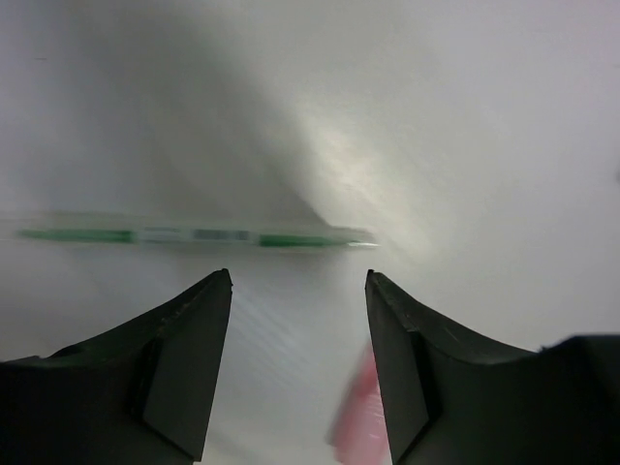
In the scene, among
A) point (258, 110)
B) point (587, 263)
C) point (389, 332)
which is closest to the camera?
point (389, 332)

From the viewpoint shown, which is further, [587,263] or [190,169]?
[587,263]

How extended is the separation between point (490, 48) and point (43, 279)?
0.212 meters

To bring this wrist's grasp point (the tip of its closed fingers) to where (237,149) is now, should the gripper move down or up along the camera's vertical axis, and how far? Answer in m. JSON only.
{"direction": "up", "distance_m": 0.053}

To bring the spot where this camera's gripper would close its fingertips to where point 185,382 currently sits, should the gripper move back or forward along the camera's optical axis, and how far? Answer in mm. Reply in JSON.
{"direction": "back", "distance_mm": 52}

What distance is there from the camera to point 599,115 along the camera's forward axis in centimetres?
17.9

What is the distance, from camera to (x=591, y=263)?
204mm

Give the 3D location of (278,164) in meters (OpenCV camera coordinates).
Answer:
(-0.015, -0.029, 0.159)

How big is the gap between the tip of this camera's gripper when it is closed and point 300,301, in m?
0.034

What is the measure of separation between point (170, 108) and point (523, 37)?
5.93 inches

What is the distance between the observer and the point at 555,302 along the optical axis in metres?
0.208

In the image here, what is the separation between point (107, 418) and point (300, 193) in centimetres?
11.7

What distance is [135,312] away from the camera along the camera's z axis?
6.59 inches

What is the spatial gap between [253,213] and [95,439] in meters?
0.111

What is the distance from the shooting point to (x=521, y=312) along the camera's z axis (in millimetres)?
206

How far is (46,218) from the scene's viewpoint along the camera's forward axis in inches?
5.88

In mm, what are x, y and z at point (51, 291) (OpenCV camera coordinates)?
(-110, 24, 158)

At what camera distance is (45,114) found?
5.47 inches

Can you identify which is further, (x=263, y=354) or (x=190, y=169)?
(x=263, y=354)

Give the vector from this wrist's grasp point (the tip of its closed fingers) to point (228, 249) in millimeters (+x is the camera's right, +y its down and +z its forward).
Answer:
(-31, -11, 17)

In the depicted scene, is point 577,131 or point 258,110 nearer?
point 258,110

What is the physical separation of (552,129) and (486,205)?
4.6cm

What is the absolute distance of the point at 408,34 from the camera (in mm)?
153

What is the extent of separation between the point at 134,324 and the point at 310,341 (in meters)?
0.109

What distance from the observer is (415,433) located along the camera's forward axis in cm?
7.8

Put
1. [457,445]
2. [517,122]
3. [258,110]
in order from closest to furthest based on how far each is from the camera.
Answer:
[457,445] < [258,110] < [517,122]

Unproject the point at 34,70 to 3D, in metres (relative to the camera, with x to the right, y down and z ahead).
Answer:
(-0.100, -0.058, 0.134)
